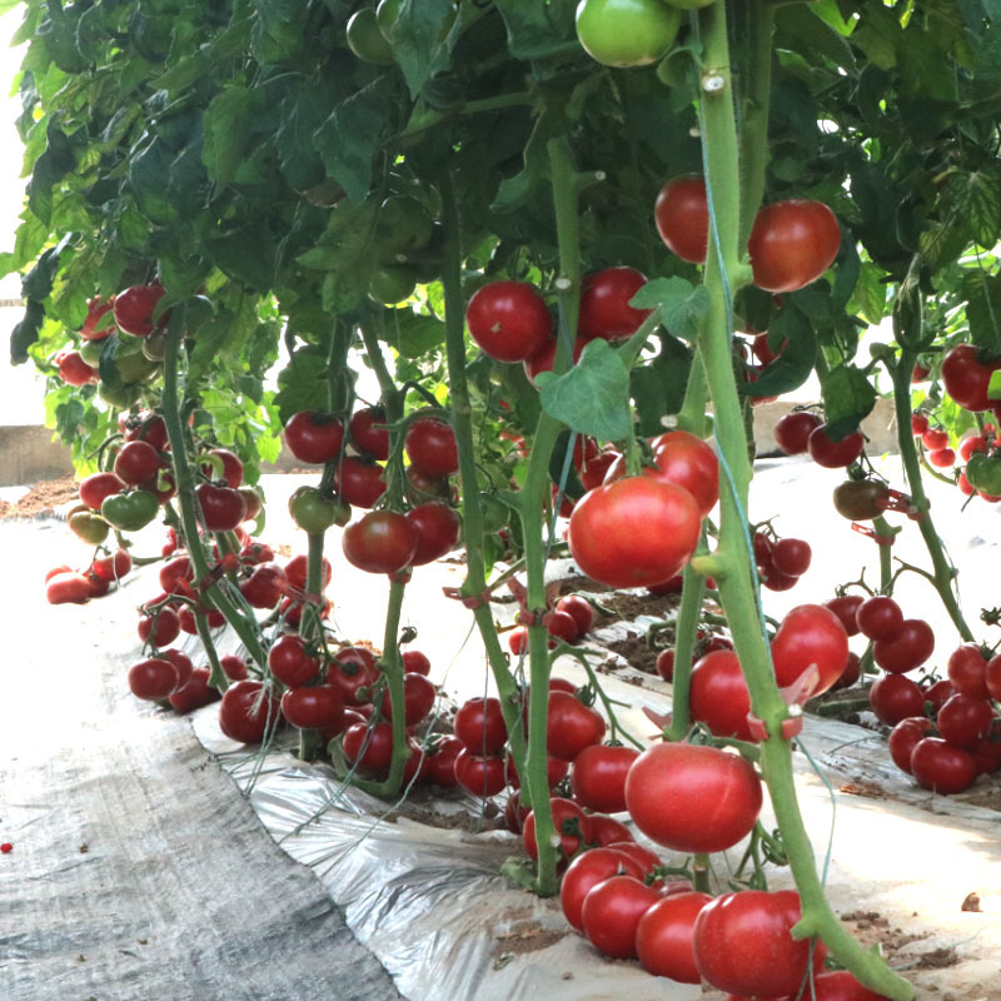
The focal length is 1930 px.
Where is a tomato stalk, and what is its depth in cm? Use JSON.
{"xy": [469, 476], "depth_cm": 182.3}
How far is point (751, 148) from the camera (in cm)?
130.1
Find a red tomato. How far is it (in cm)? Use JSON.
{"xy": [693, 797], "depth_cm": 117.3}
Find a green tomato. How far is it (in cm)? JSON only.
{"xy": [317, 511], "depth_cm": 215.9}
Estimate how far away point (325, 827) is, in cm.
212.7
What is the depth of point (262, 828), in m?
2.21
